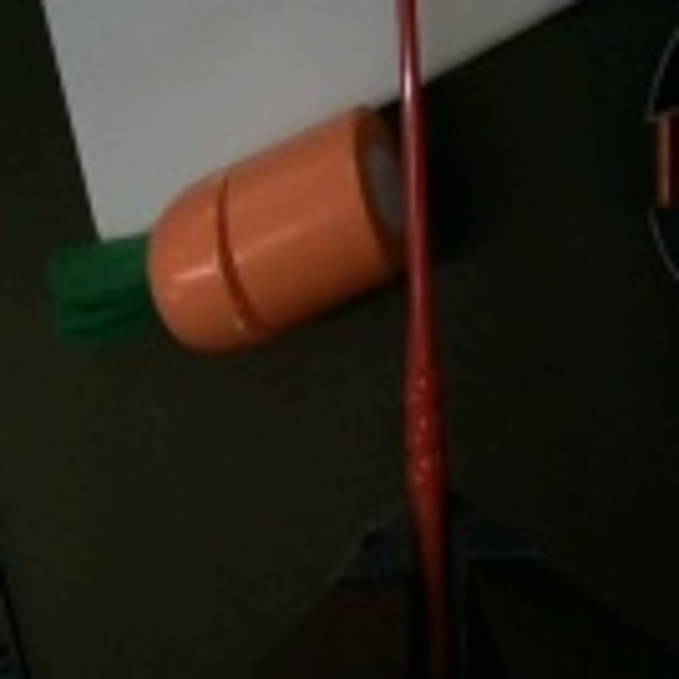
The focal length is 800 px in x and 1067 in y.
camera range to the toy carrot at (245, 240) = 8.4 in
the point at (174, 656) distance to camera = 11.3 in
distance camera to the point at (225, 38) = 9.7 in
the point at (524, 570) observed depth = 4.2 in
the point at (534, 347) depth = 8.1 in
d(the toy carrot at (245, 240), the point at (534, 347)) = 3.1 in
